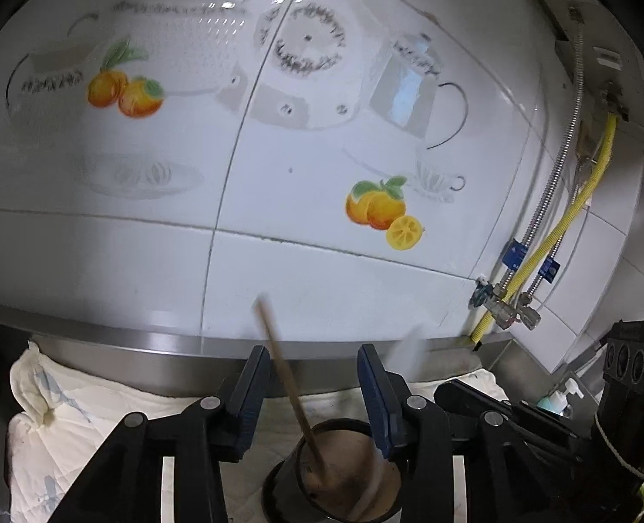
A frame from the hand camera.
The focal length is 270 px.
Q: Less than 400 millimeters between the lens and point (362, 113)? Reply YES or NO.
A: YES
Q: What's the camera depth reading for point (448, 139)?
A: 225 millimeters
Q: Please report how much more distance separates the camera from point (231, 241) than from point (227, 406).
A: 130 millimeters
